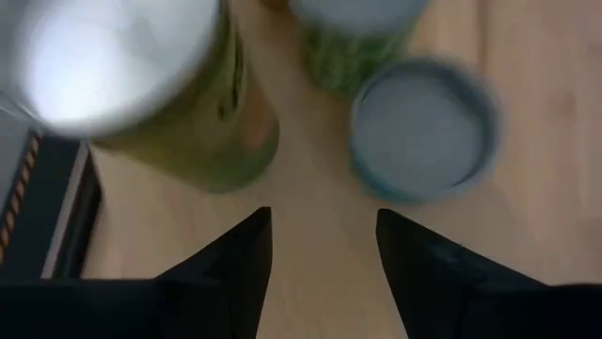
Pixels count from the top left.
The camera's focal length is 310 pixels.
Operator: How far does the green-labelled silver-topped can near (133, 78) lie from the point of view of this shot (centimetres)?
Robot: 7.1 centimetres
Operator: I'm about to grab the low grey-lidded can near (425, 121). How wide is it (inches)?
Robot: 2.4 inches
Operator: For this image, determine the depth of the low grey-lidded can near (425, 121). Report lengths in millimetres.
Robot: 135 millimetres
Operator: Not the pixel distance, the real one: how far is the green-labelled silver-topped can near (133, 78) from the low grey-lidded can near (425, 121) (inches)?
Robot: 4.5 inches
